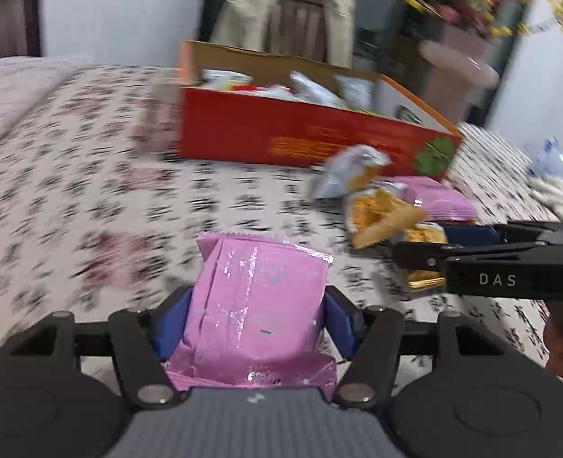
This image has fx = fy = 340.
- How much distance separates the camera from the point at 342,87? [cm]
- 49.7 cm
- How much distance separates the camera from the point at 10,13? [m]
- 0.556 m
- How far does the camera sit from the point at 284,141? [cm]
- 30.6 cm
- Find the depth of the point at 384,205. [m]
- 0.262 m
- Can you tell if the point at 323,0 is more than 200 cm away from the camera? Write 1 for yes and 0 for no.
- 0
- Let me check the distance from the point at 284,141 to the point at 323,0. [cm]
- 107.6 cm
